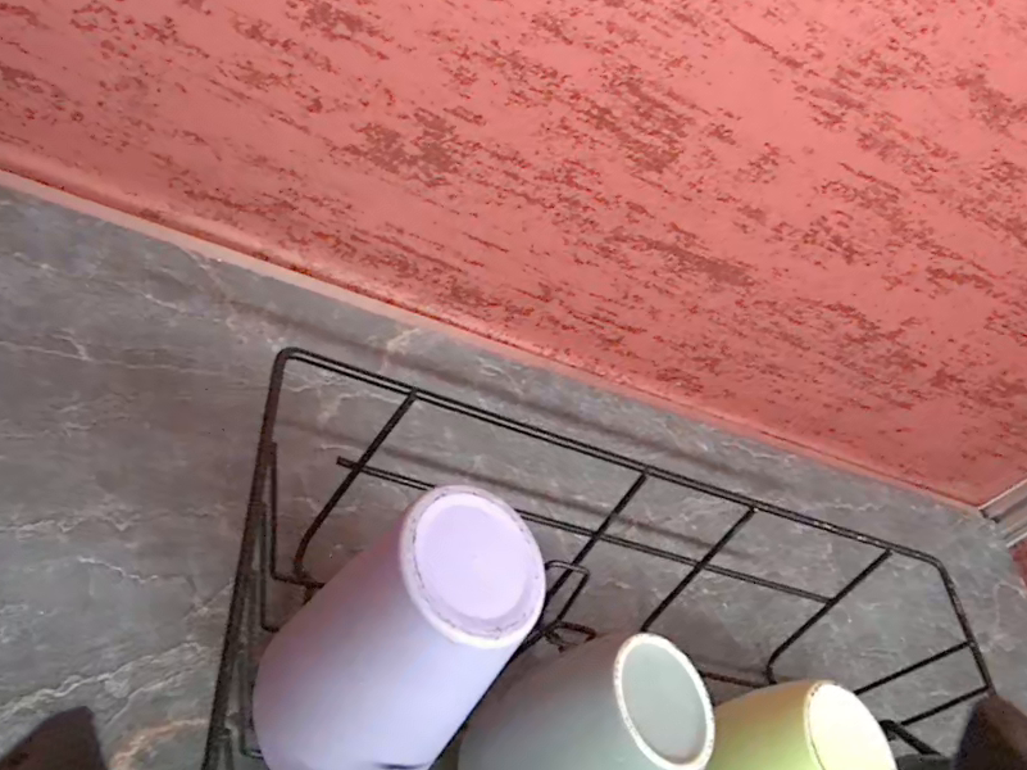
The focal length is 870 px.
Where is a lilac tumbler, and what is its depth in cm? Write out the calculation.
Position in the image: (387, 657)
Endpoints: (331, 580), (466, 719)
Apparent size = sqrt((466 - 331)^2 + (719 - 580)^2) = 194 px
Real size: about 7.2 cm
Distance from the camera = focal length * real size / apparent size = 870 * 7.2 / 194 = 32.3 cm
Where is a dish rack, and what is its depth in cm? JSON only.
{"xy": [781, 598], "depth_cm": 64.0}
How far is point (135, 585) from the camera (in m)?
0.40
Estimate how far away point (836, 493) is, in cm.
76.5
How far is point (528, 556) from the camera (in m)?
0.34
